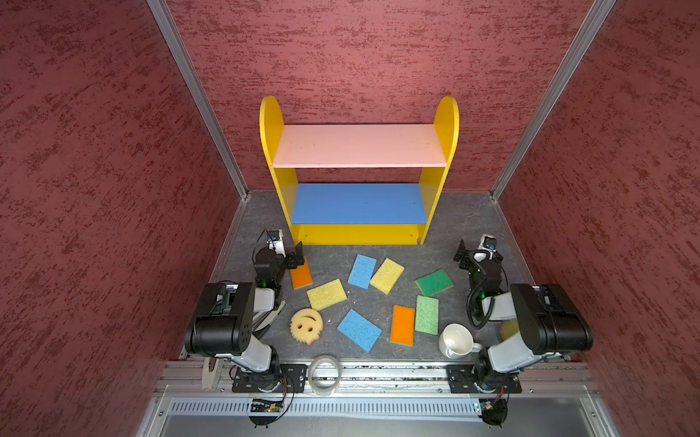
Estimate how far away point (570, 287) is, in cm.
83.9
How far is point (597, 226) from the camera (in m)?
0.749
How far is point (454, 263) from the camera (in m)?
1.005
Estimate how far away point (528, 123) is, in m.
1.002
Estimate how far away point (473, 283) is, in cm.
77.5
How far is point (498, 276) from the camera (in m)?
0.697
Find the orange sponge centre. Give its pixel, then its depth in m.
(403, 321), 0.850 m
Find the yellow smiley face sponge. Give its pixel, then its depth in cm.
(308, 321), 82.7 cm
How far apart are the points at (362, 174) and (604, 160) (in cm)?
81.1
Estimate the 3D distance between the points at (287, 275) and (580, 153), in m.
1.035
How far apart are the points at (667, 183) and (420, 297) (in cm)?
66.4
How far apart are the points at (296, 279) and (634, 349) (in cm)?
95.0
